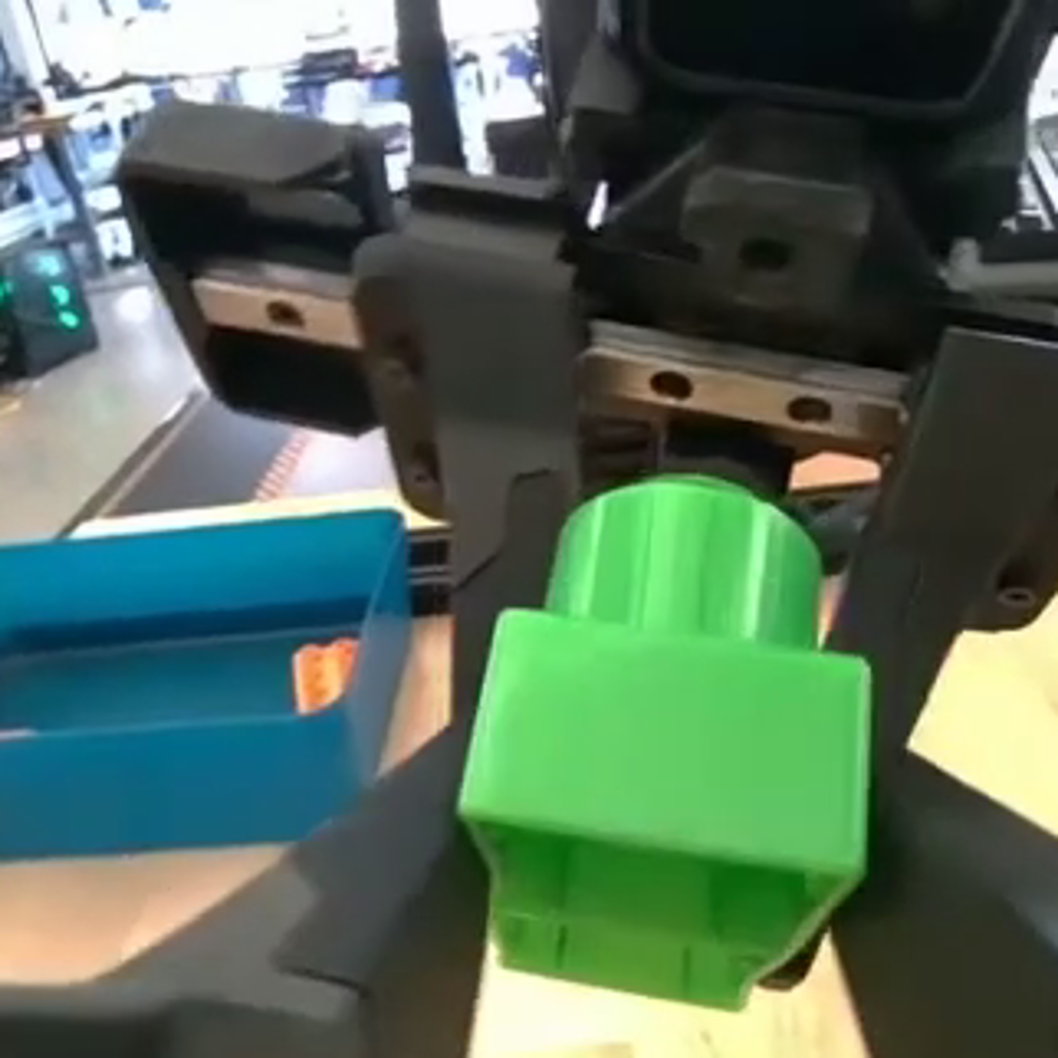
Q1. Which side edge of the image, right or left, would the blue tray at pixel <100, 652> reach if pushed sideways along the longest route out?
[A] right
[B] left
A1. [A]

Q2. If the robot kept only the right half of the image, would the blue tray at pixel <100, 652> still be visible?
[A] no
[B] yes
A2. [A]

